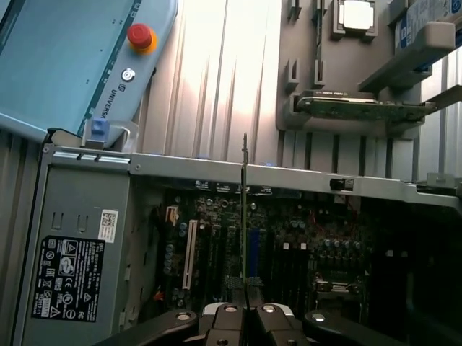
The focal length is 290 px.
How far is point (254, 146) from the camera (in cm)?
40.4
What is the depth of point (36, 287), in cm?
22.0
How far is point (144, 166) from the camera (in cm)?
22.8
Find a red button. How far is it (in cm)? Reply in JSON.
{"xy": [140, 37], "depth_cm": 35.1}
